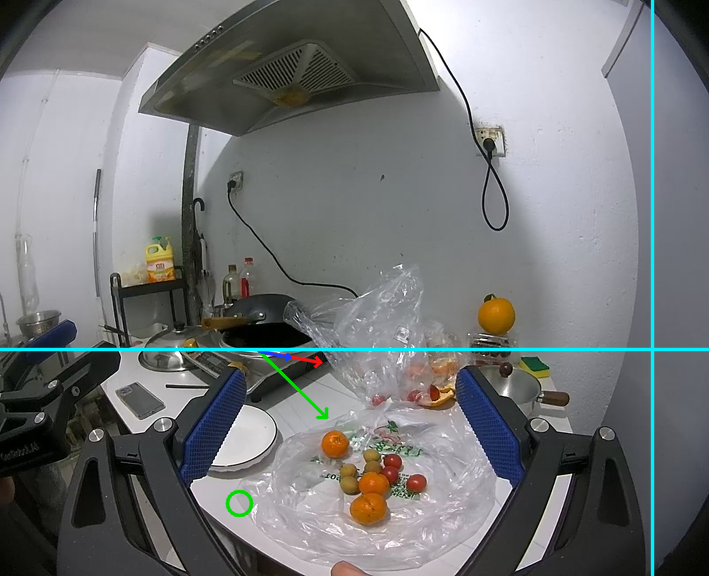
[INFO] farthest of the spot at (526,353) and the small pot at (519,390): the spot at (526,353)
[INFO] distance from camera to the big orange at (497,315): 0.575 meters
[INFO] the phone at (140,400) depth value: 0.451 meters
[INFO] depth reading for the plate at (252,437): 0.410 meters
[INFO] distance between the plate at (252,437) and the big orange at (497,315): 0.580 meters
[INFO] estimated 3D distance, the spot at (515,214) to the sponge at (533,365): 0.420 meters
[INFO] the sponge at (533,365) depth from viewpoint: 0.605 meters
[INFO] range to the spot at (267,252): 1.035 meters
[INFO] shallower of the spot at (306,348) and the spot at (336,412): the spot at (336,412)
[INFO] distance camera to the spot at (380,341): 0.550 meters
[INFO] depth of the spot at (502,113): 0.590 meters
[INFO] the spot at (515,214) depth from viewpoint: 0.634 meters
